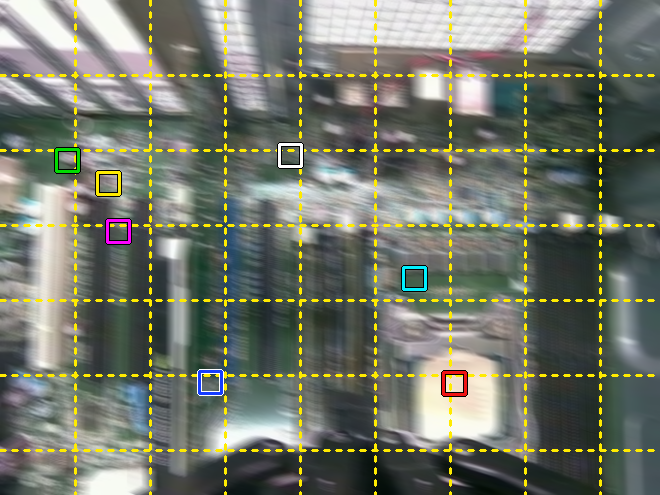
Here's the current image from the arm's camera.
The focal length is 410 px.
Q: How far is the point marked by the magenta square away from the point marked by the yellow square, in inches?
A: Approx. 1.0 inches
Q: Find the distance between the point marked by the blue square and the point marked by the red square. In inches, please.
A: Approx. 4.7 inches
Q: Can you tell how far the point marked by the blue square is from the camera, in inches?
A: Approx. 6.4 inches
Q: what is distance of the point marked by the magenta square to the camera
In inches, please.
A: Approx. 8.1 inches
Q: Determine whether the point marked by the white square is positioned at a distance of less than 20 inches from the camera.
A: Yes
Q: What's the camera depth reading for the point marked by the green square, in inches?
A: Approx. 7.6 inches
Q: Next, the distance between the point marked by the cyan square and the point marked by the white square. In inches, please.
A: Approx. 3.6 inches
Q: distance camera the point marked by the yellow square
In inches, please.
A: Approx. 8.1 inches
